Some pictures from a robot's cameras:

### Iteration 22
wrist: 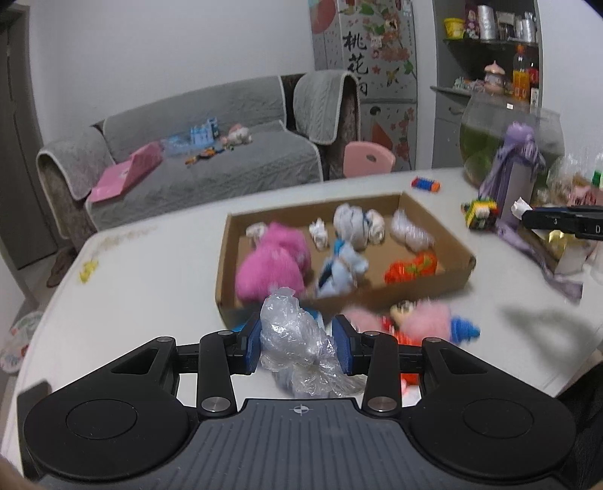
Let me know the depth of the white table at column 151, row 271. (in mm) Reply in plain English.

Looks like 442 mm.

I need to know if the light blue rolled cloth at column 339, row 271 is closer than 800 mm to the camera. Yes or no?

Yes.

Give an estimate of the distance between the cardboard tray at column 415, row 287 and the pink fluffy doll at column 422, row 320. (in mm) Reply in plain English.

About 67 mm apart.


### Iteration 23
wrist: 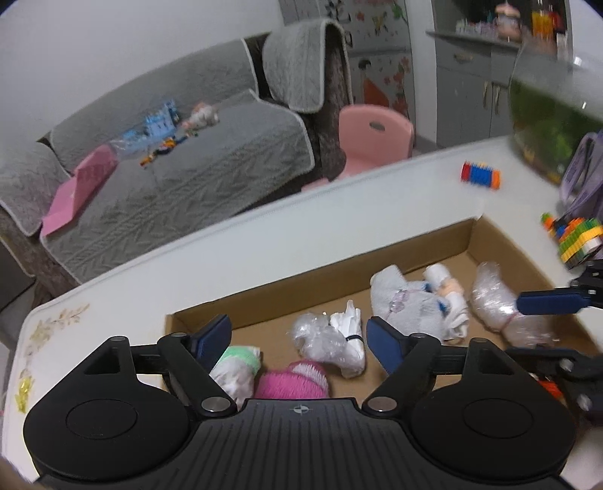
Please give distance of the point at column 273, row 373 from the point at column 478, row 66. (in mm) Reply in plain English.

1273 mm

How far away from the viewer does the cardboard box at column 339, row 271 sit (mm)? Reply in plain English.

The camera is 243 mm from the cardboard box at column 339, row 271.

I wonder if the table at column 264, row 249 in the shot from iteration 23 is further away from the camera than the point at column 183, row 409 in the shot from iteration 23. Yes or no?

Yes.

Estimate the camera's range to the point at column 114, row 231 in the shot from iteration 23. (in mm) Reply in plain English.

Roughly 887 mm.

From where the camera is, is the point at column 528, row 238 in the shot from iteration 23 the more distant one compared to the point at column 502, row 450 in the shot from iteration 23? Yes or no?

Yes.

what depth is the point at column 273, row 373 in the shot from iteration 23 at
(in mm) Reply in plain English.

It's 173 mm away.

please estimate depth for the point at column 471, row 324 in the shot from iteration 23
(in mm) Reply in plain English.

It's 216 mm away.

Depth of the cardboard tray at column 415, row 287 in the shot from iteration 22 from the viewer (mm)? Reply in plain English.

Roughly 313 mm from the viewpoint.

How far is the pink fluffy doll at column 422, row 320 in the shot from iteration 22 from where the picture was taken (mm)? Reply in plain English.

That's 254 mm.

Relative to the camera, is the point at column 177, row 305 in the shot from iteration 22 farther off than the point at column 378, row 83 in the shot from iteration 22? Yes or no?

No.

